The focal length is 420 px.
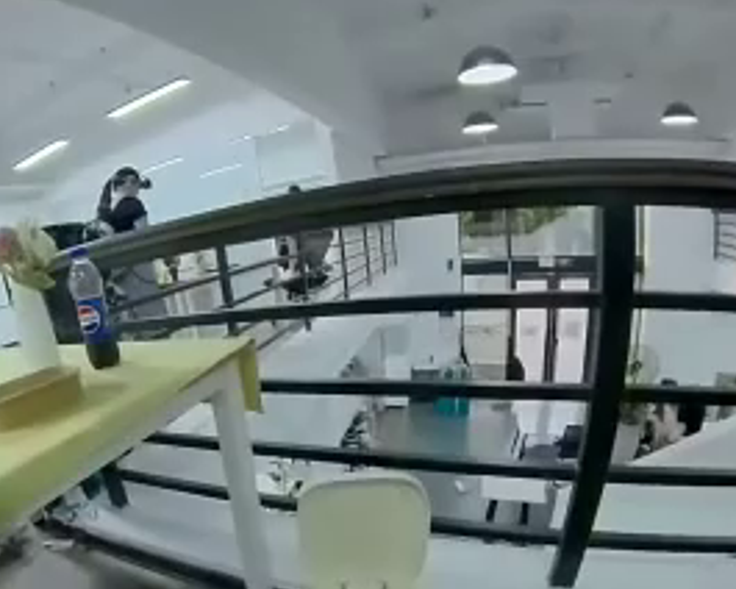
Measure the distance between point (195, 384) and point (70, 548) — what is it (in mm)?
1113

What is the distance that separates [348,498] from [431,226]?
269.27 inches

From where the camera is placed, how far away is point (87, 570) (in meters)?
0.945

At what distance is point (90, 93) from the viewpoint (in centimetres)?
428.4

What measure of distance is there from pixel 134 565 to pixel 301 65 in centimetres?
391.4

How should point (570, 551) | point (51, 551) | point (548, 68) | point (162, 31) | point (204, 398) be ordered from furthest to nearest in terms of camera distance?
point (548, 68)
point (162, 31)
point (51, 551)
point (570, 551)
point (204, 398)

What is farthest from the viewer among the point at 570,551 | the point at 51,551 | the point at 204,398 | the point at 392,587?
the point at 51,551

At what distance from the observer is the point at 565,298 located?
793 millimetres

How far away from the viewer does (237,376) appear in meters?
0.791

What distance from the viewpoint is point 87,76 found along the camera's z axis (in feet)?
13.136

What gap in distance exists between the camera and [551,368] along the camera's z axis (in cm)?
648.7

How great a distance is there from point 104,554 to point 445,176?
1.478 meters

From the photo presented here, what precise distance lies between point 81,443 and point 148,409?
4.83 inches

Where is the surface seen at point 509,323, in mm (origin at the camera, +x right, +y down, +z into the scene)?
(2266, 410, 7036)

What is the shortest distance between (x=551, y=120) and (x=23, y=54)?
6.297m

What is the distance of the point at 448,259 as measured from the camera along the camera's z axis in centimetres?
720.6

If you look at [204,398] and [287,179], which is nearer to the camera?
[204,398]

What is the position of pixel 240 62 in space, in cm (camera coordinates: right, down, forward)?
(-75.2, -159.8, 271.1)

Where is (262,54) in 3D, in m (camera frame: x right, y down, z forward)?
(-0.666, -1.815, 3.019)

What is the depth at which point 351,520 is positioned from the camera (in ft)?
1.756

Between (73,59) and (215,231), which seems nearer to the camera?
(215,231)

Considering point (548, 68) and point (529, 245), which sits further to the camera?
point (529, 245)

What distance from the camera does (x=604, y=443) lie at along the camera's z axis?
804 mm
